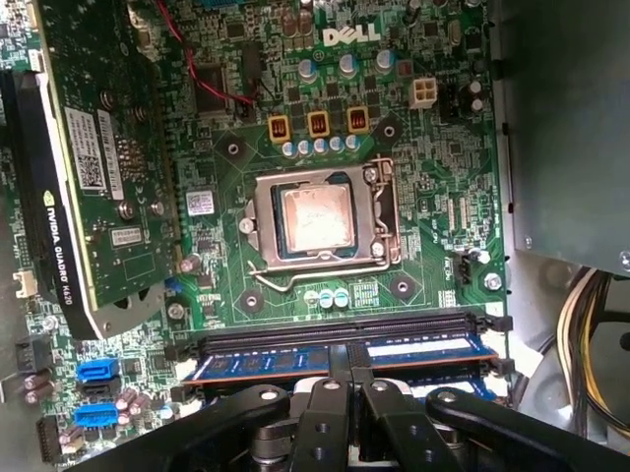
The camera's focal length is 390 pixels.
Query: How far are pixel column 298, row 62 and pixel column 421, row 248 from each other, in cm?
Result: 10.6
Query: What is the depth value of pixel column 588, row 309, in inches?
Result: 7.2
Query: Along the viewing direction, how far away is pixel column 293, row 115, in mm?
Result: 184
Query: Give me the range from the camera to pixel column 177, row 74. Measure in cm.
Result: 18.6
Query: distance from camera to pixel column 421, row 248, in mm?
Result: 188
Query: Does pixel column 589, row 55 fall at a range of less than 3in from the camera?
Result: No.
